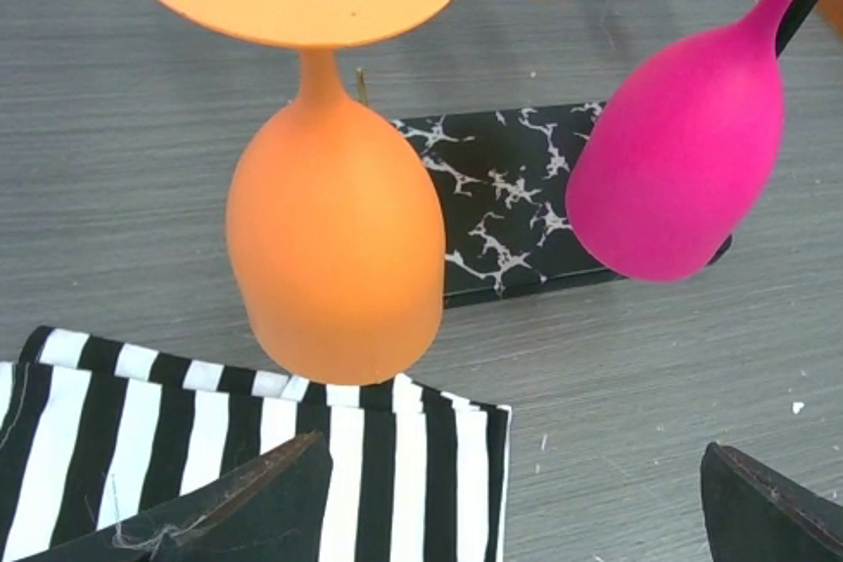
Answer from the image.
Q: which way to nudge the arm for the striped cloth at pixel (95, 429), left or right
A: Left.
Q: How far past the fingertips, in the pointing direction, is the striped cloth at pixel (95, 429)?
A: 123 mm.
